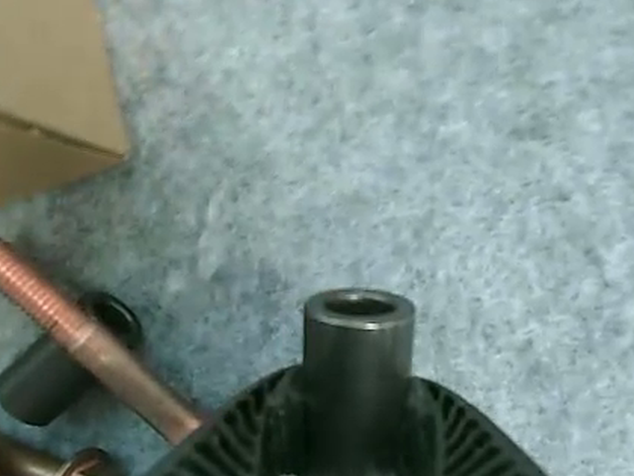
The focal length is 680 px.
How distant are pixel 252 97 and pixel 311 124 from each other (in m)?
0.02

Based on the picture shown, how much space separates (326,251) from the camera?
169mm

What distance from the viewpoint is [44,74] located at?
0.512ft

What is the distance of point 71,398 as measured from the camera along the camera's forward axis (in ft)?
0.58

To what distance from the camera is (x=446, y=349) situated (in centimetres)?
15.9

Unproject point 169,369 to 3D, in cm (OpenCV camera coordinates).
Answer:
(-3.8, 3.4, 18.0)

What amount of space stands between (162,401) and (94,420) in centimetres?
3.4

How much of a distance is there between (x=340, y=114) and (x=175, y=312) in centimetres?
6.6

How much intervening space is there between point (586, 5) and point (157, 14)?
0.11 metres

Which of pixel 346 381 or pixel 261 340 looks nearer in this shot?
pixel 346 381

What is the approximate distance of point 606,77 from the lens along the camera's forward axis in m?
0.15

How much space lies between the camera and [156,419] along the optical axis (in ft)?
0.53

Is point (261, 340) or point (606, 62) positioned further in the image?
point (261, 340)

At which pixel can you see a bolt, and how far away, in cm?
[82,339], 16.4 cm

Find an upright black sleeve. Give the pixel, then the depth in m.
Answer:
[357,396], 0.109 m

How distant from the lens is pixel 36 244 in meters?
0.20

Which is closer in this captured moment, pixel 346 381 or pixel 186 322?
pixel 346 381

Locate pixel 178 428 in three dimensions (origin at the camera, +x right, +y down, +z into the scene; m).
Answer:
(-0.032, 0.044, 0.162)

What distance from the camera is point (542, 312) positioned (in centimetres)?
15.3
